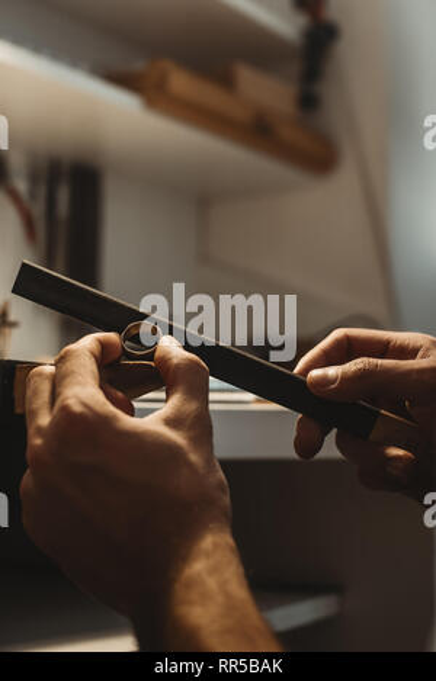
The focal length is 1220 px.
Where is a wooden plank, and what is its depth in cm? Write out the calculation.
Position in the image: (227, 115)
Opposite edges: (116, 74), (334, 161)
Apparent span = sqrt((334 - 116)^2 + (161 - 74)^2) = 235 px
Real span: about 26.6 cm
Distance from the camera = focal length * real span / apparent span = 1220 * 26.6 / 235 = 138.1 cm
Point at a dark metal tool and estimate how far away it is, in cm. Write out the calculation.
Position in the image: (217, 360)
Opposite edges: (19, 276), (417, 442)
Apparent span = sqrt((417 - 19)^2 + (442 - 276)^2) = 431 px
Real span: about 22.2 cm
Distance from the camera = focal length * real span / apparent span = 1220 * 22.2 / 431 = 62.8 cm
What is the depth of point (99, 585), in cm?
55.8
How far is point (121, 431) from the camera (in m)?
0.545
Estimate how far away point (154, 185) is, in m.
1.647
